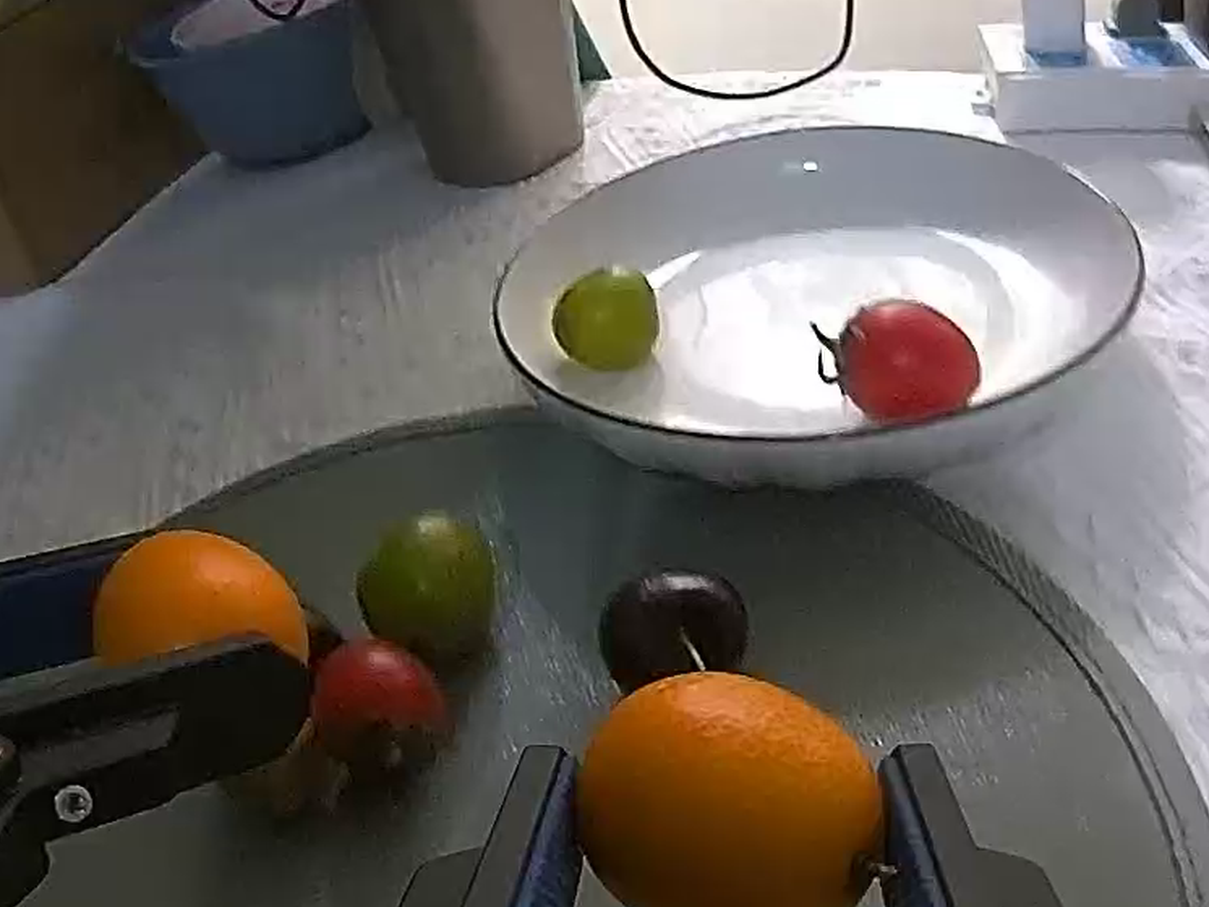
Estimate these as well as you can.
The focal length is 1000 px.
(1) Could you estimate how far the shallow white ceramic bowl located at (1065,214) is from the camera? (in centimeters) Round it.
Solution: 28 centimeters
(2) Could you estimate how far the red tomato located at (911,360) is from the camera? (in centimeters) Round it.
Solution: 22 centimeters
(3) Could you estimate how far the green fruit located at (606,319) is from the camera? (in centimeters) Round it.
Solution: 26 centimeters
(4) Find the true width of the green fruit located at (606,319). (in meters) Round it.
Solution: 0.03 meters
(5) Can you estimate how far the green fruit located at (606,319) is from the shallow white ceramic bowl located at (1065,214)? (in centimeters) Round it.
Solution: 14 centimeters
